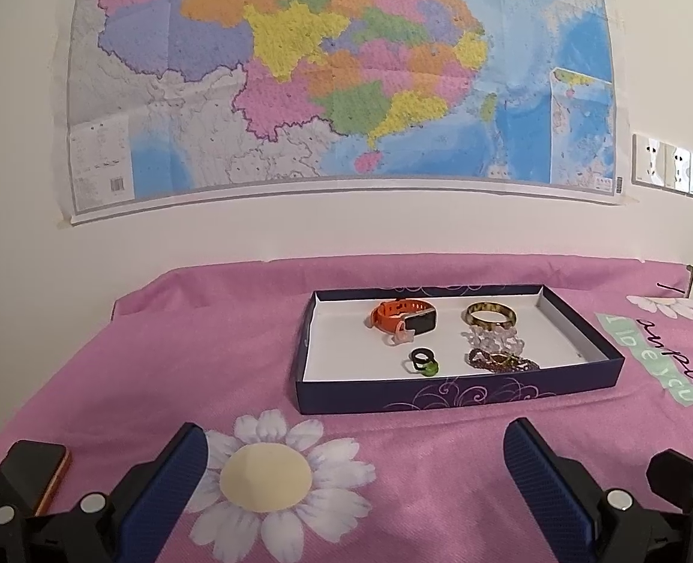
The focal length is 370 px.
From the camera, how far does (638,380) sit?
0.274m

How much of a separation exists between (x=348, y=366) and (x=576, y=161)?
471 millimetres

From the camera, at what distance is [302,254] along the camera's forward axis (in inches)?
20.98

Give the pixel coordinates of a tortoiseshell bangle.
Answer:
[491, 315]

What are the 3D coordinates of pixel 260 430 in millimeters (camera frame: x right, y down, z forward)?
(-67, 112, 259)

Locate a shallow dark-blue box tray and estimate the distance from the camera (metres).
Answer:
(448, 397), 0.271 metres

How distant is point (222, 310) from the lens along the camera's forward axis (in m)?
0.477

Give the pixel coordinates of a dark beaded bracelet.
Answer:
(502, 361)

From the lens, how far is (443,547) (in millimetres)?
159

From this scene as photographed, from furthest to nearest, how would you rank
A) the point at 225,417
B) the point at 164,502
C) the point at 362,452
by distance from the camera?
the point at 225,417 > the point at 362,452 > the point at 164,502

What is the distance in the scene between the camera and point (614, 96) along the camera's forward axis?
433 mm

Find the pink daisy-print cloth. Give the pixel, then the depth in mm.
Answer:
[412,532], 171 mm

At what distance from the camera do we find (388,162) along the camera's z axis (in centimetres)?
48.9

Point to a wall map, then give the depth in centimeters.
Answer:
(340, 71), 44.4 centimeters

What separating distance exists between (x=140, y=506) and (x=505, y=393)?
0.276 meters

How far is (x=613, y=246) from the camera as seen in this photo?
519 millimetres

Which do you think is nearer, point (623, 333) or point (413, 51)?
point (623, 333)

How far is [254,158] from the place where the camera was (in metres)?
0.486

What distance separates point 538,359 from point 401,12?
1.555 feet

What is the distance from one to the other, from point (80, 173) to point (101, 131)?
8.2cm

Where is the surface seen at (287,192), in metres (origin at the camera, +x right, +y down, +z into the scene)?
(-0.083, -0.126, 0.503)

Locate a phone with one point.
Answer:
(37, 472)

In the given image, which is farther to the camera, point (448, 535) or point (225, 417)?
point (225, 417)
